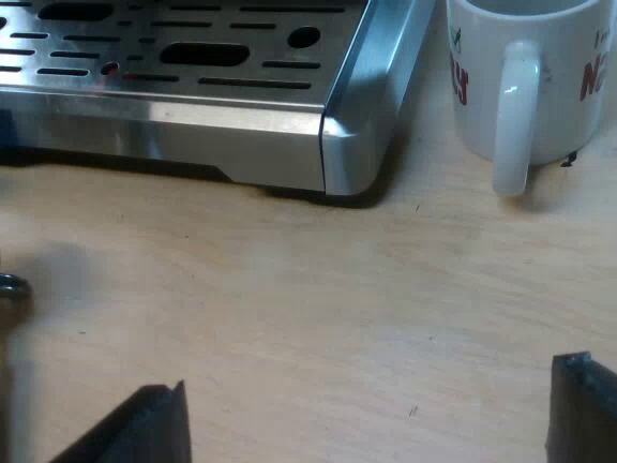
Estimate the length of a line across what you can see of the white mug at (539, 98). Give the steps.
True span ≈ 7.4 cm
Edge pixels: (455, 98), (601, 98)
Span in pixels = 601 - 455 = 146 px
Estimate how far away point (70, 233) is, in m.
0.394
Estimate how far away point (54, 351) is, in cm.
34.8
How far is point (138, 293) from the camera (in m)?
0.360
